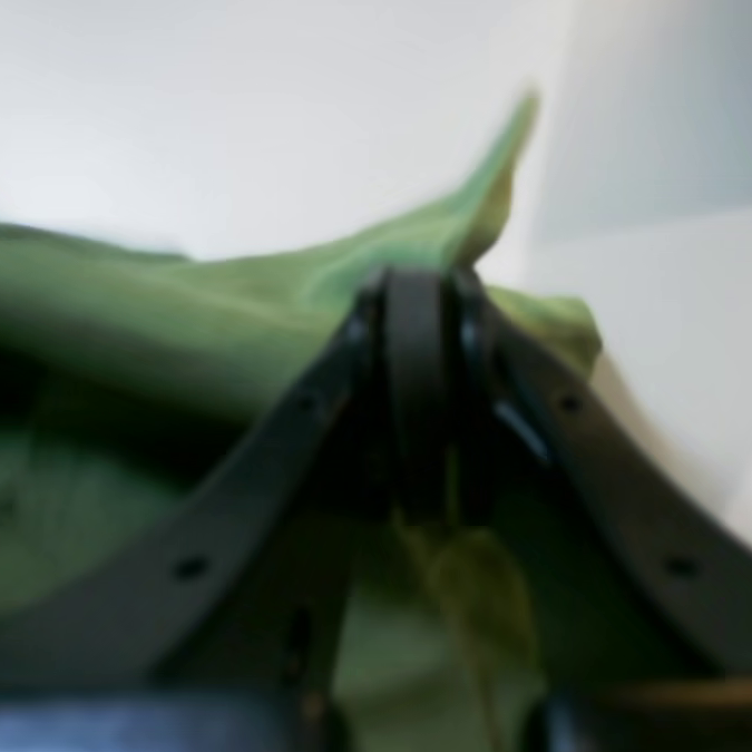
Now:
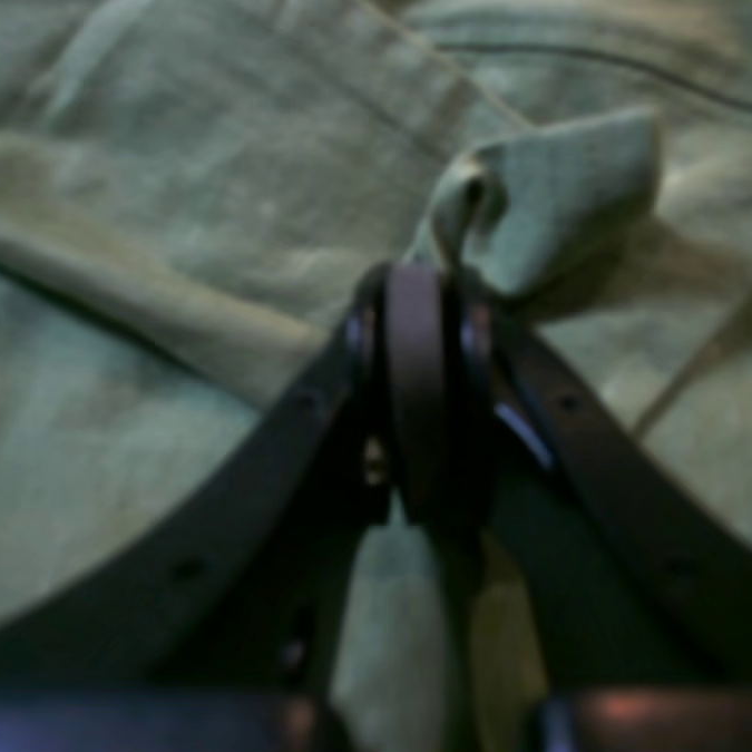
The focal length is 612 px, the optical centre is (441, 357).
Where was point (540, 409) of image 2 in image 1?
on the gripper
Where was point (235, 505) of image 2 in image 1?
on the gripper
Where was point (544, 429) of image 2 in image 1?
on the gripper
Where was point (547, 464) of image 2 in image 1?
on the gripper
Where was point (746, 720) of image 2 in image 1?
on the gripper
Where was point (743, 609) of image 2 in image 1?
on the gripper
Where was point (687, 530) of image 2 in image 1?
on the gripper
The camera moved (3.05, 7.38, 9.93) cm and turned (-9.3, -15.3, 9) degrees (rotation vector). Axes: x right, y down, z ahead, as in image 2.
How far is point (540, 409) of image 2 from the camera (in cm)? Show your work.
In image 1: it moves with the camera, so can't triangulate
Estimated depth ≈ 8.0 cm
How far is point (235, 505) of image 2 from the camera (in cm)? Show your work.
In image 1: it moves with the camera, so can't triangulate
Estimated depth ≈ 6.6 cm
